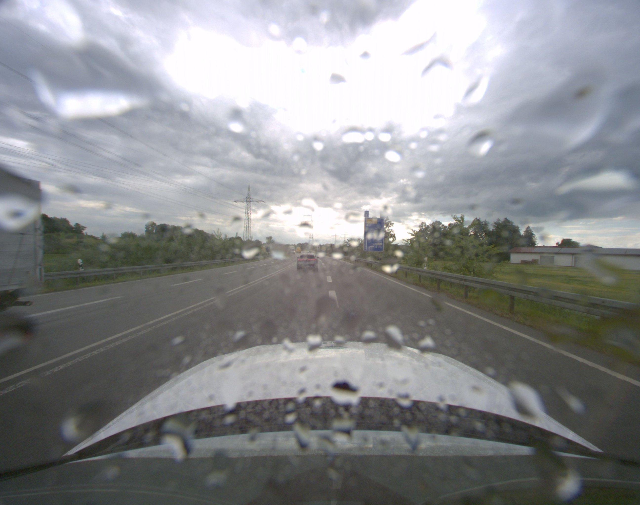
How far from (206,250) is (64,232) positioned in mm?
29224

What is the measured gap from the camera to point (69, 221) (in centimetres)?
636

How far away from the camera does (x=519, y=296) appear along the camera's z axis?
5.70 meters

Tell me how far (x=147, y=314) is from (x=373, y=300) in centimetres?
623

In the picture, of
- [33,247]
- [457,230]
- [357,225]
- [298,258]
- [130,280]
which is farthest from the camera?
[357,225]

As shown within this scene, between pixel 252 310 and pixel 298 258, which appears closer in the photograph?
pixel 252 310

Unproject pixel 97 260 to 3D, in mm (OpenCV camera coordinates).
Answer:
(-6722, 272, 7080)

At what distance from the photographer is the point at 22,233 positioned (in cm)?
542

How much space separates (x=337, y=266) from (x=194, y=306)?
19194 millimetres

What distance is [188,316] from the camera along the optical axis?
5990 millimetres

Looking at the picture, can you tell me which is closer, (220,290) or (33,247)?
(33,247)

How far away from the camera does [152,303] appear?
7.44m

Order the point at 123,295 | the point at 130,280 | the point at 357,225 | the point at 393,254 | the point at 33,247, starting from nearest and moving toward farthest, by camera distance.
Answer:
the point at 33,247
the point at 123,295
the point at 130,280
the point at 357,225
the point at 393,254

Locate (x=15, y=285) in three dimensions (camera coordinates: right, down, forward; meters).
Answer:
(-6.80, 0.74, 5.27)

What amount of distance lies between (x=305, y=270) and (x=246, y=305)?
11.7 meters

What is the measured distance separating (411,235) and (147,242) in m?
28.3

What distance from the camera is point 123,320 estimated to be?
5.60 m

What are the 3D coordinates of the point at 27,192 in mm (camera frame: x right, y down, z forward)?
(-6822, -1319, 5502)

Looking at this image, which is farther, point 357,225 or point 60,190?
point 357,225

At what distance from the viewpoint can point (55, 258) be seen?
6011 millimetres

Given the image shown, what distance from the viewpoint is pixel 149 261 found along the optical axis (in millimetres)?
22921

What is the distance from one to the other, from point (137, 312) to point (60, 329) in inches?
64.1

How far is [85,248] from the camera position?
6756 mm
